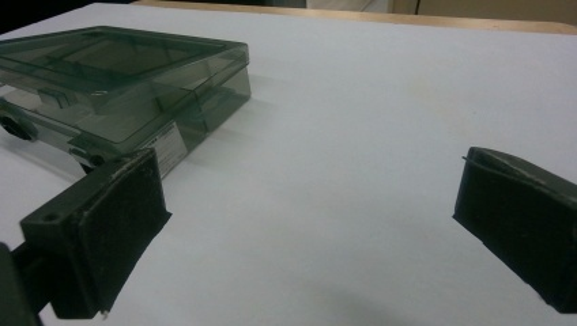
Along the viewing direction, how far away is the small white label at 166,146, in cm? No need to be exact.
20 cm.
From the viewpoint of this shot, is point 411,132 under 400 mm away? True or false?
True.
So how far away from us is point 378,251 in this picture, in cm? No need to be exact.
15 cm.
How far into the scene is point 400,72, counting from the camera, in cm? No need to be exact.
28 cm.
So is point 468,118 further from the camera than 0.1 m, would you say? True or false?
True.
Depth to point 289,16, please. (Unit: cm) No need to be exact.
43 cm.
